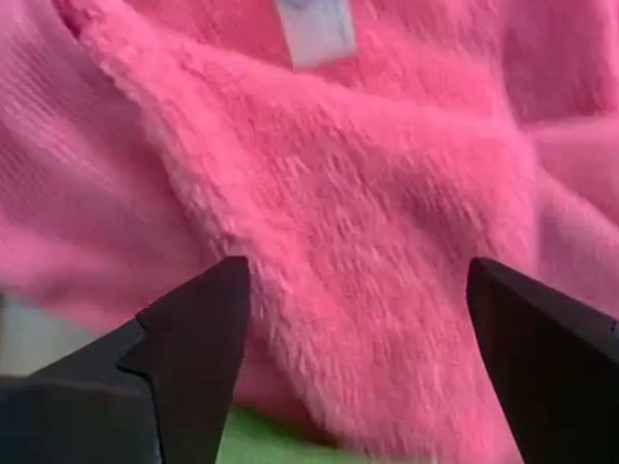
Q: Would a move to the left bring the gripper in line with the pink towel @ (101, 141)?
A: Yes.
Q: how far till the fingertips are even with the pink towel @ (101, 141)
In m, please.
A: About 0.02 metres.
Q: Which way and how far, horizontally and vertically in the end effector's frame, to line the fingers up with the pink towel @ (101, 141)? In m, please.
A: Left by 0.06 metres / up by 0.03 metres.
